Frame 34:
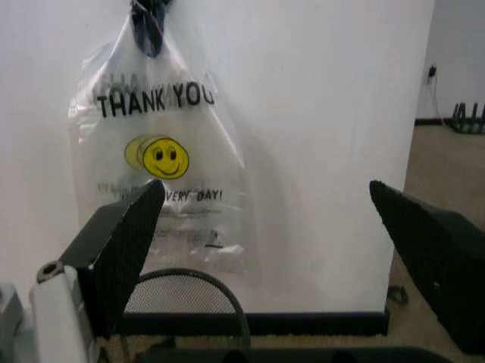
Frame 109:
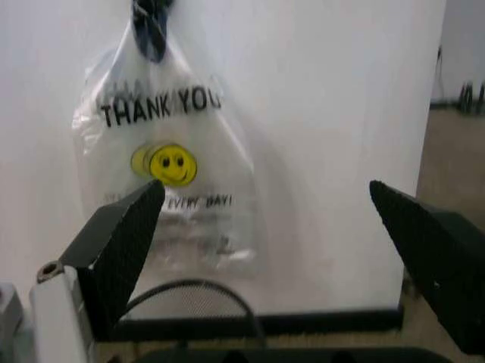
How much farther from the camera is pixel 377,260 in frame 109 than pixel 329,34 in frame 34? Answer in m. 0.109
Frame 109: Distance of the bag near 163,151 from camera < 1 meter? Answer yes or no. Yes.
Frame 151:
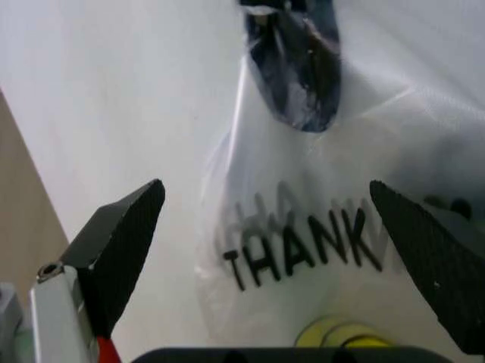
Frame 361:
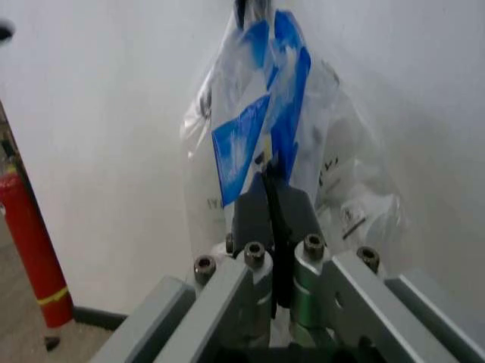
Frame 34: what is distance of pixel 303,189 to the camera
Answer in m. 0.527
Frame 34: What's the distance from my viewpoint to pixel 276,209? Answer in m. 0.540
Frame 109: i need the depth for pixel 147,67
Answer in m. 0.432
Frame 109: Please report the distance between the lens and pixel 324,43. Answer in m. 0.438
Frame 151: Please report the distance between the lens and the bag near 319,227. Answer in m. 0.176
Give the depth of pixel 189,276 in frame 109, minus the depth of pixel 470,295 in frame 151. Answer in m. 0.433
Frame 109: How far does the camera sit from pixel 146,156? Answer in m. 0.466
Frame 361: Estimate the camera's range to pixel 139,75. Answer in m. 0.506
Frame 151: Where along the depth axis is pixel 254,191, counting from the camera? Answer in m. 0.192
